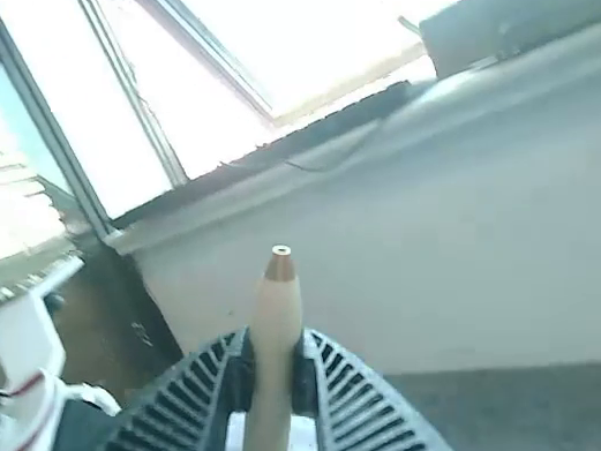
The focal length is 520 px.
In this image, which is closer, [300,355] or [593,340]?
[300,355]

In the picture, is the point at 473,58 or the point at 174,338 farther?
the point at 174,338

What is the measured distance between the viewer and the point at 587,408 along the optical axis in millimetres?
410

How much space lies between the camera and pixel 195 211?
66.2cm

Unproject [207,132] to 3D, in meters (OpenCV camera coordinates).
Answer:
(-0.150, -0.150, 0.841)

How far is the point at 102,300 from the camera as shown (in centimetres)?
74.7

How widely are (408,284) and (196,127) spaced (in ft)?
1.528

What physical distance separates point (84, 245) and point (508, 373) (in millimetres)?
593

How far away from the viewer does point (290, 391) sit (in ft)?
0.410

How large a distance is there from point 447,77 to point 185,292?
18.86 inches

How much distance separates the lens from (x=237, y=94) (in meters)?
0.782

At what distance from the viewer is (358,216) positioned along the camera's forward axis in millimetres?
552

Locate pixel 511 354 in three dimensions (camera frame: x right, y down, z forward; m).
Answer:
(0.210, 0.129, 0.515)

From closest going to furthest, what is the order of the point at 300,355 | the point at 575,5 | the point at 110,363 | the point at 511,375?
the point at 300,355 → the point at 575,5 → the point at 511,375 → the point at 110,363

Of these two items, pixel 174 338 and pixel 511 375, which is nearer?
pixel 511 375

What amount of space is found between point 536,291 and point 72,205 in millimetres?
642

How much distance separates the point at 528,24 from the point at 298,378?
365 mm

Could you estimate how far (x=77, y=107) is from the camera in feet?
2.618

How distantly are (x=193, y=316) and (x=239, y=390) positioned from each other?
665 millimetres

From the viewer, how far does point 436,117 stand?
455 millimetres

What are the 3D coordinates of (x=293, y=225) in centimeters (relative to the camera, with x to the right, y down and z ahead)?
(-0.8, 0.0, 60.1)

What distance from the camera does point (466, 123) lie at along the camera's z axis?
1.502ft

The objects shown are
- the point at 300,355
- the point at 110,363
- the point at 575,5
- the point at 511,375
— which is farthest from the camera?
the point at 110,363
